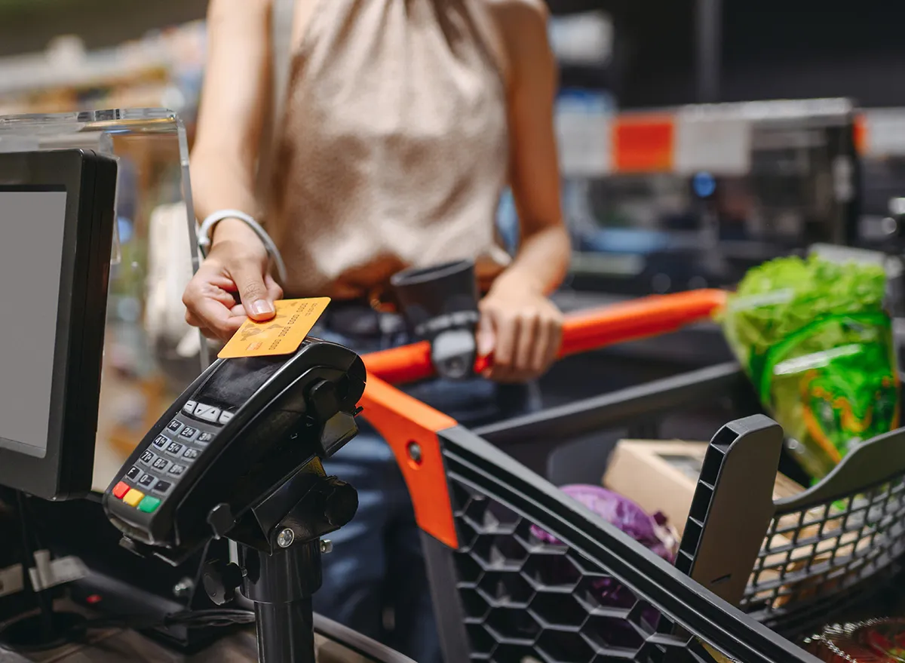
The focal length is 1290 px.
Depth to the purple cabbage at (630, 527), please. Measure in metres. 1.16 metres
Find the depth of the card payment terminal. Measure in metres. 0.88 metres
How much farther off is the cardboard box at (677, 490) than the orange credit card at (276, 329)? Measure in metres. 0.30 metres
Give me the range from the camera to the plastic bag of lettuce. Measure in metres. 1.29 metres
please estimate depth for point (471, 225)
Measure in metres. 1.42 metres
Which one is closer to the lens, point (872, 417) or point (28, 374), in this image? Point (28, 374)
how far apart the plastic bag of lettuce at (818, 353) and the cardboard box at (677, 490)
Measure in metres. 0.21 metres
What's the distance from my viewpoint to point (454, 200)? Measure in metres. 1.42 metres
